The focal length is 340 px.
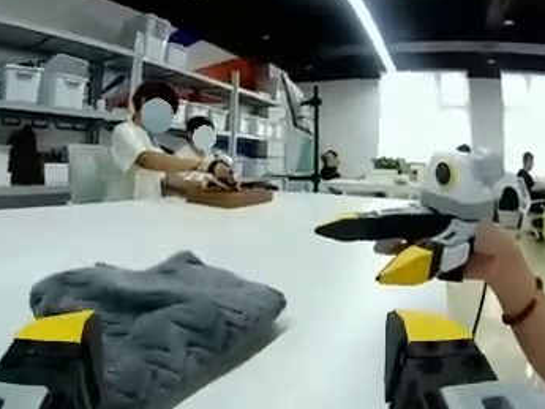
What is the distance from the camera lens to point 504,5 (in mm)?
2839

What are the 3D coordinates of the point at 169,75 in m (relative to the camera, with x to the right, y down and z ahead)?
(-1.034, -1.308, 3.104)

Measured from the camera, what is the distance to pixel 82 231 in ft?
2.424

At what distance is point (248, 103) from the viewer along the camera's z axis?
180.82 inches

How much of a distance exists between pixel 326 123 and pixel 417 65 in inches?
80.73

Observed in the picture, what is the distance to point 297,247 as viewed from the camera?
29.76 inches

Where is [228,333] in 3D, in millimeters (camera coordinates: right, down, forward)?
(-38, 120, 292)

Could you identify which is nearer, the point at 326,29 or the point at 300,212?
the point at 300,212

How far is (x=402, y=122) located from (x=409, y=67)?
3.291ft

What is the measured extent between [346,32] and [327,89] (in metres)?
1.789

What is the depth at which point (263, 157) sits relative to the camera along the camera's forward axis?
5.006 meters

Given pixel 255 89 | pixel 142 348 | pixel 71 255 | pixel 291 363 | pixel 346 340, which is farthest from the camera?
pixel 255 89

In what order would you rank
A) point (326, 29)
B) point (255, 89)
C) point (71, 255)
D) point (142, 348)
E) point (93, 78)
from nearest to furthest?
point (142, 348) < point (71, 255) < point (93, 78) < point (326, 29) < point (255, 89)

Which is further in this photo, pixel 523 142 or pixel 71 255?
pixel 523 142

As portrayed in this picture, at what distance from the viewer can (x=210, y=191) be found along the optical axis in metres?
1.381

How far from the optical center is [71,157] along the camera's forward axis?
64.29 inches

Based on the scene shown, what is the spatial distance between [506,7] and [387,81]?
2.841m

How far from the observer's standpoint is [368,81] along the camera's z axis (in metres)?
5.697

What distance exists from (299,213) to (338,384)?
0.968 m

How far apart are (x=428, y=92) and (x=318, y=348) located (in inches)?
236.58

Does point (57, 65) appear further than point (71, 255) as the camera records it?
Yes

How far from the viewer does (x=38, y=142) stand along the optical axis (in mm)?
2284

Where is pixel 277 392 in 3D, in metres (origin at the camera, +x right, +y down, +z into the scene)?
(0.008, 0.162, 0.255)
